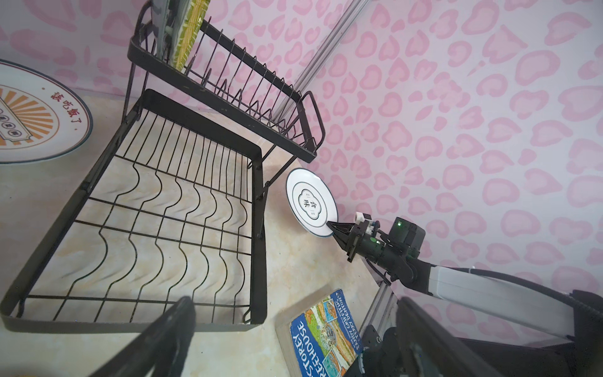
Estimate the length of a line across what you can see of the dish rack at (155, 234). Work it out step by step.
Real size: about 45.1 cm
Edges: (122, 332), (254, 57)
Size in pixels = sqrt((254 - 122)^2 + (332 - 57)^2) = 305 px
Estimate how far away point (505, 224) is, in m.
0.56
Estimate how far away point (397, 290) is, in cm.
73.9
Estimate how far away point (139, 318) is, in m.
0.29
